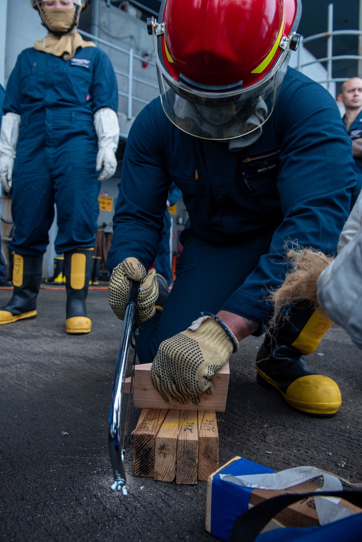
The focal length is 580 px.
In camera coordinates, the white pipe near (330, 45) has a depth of 4.2 meters.
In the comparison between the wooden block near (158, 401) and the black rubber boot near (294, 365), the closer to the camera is the wooden block.
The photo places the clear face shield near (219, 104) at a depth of 1.2 meters.
